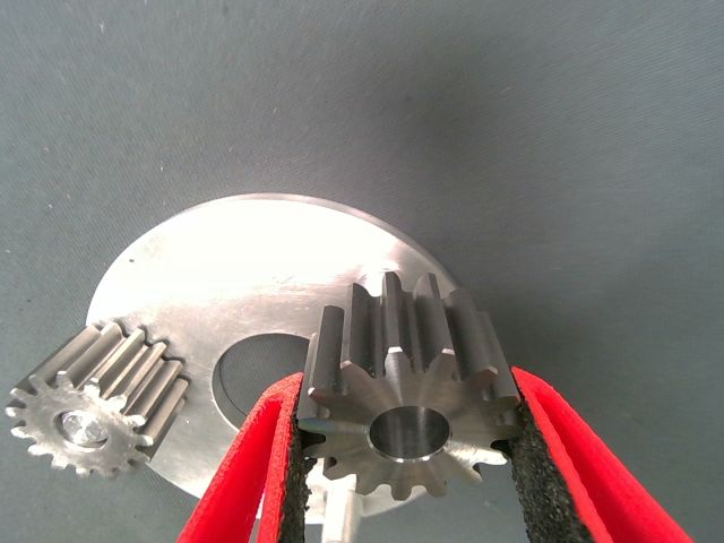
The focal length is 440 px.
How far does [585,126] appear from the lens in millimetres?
115

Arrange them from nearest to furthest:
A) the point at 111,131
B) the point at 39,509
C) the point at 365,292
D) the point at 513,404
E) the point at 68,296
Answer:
the point at 513,404
the point at 365,292
the point at 111,131
the point at 68,296
the point at 39,509

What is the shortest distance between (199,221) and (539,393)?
96 millimetres

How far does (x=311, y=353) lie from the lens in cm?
8.9

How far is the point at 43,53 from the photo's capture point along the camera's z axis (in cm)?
11.2

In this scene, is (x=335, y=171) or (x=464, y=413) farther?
(x=335, y=171)

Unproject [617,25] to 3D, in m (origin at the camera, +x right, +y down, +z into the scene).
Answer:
(0.061, -0.062, 0.105)

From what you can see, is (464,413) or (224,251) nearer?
(464,413)

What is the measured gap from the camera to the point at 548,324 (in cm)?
14.0

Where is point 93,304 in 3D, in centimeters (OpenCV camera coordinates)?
(-8.4, 0.8, 13.4)

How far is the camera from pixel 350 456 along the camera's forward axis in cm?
8.5

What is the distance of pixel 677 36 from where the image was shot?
10.5 centimetres

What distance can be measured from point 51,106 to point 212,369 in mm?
88

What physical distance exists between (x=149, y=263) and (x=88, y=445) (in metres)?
0.056

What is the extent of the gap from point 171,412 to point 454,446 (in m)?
0.091

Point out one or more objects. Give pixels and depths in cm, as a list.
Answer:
- pin (341,523): 15.4 cm
- disc (261,272): 12.7 cm
- seated gear (96,397): 11.5 cm

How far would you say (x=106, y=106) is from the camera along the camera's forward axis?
4.62 inches

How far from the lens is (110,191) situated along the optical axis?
12.8 centimetres
